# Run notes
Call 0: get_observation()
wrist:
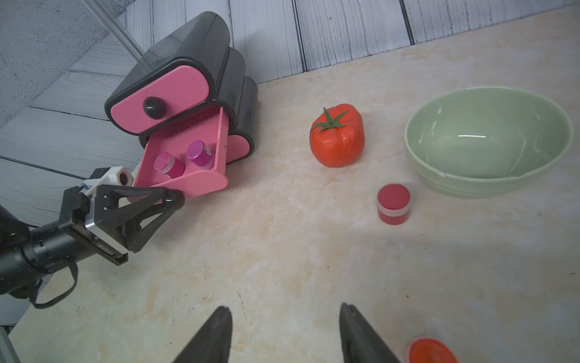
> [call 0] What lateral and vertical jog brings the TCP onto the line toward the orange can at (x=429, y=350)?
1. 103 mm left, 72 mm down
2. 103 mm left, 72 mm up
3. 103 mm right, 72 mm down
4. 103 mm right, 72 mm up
3
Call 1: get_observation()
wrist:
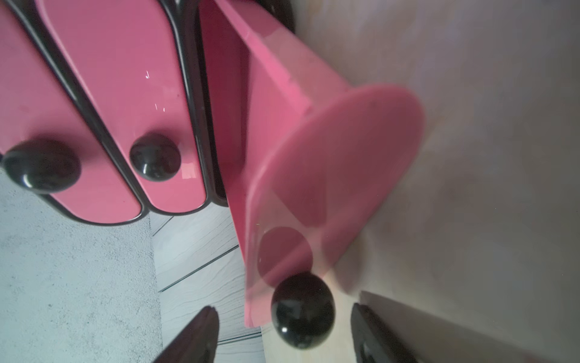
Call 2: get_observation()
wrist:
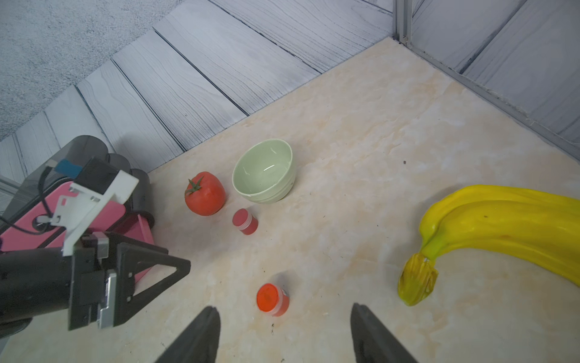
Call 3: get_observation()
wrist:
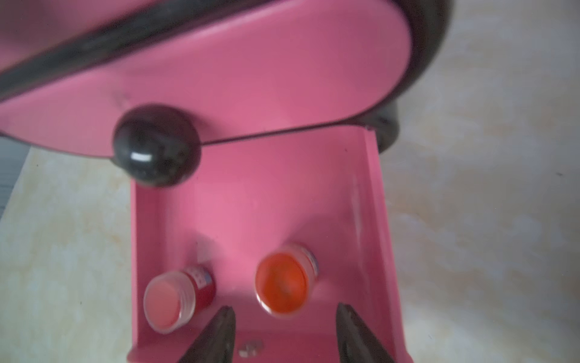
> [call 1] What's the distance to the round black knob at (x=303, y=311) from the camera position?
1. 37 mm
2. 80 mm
2
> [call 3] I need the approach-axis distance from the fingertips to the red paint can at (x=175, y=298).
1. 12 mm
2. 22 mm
2
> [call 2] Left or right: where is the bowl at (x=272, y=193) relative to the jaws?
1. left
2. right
1
